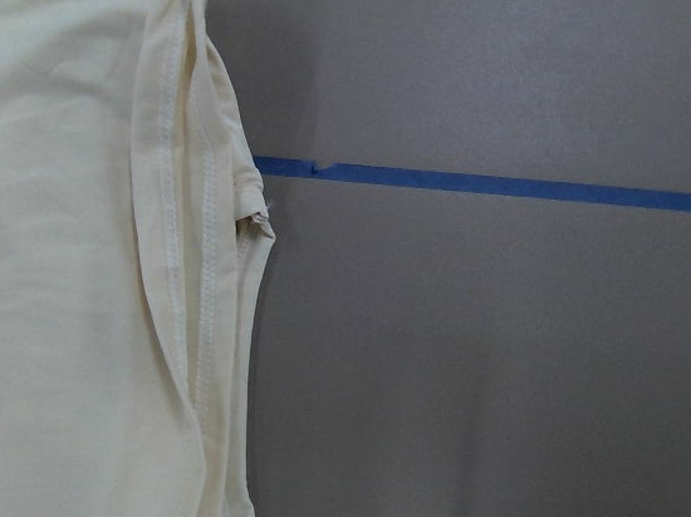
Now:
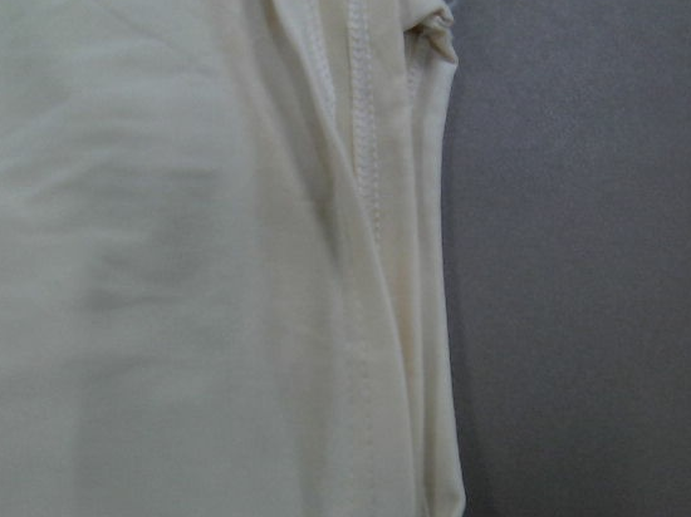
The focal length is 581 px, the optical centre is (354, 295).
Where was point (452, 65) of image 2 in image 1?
[272, 240]
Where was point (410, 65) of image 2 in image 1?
[242, 240]
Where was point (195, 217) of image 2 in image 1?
[91, 339]
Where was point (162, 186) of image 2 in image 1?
[72, 316]
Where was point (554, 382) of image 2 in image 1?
[301, 454]
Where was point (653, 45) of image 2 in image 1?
[400, 239]
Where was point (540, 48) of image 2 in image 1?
[329, 232]
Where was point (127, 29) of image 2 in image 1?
[55, 200]
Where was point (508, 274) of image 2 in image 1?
[285, 385]
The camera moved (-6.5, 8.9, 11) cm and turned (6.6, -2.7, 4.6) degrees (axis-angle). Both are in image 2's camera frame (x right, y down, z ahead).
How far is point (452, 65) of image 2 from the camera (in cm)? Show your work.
Match in image 1: (272, 240)
Lens distortion: small
Without the rotation = (272, 240) rotated by (-6.6, 2.7, -4.6) degrees = (299, 313)
Parallax in y = 313 - 65 = 248 px
Pixels from centre = 313 - 295 = 18 px
Depth = (focal length * move down - pixels from centre * move ahead) / parallax = (581 * 8.9 - 18 * 11) / 248 = (5170.9 - 198) / 248 = 4972.9 / 248 = 20.1 cm
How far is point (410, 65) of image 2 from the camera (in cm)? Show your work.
Match in image 1: (242, 240)
Lens distortion: small
Without the rotation = (242, 240) rotated by (-6.6, 2.7, -4.6) degrees = (269, 315)
Parallax in y = 315 - 65 = 250 px
Pixels from centre = 315 - 295 = 20 px
Depth = (focal length * move down - pixels from centre * move ahead) / parallax = (581 * 8.9 - 20 * 11) / 250 = (5170.9 - 220) / 250 = 4950.9 / 250 = 19.8 cm
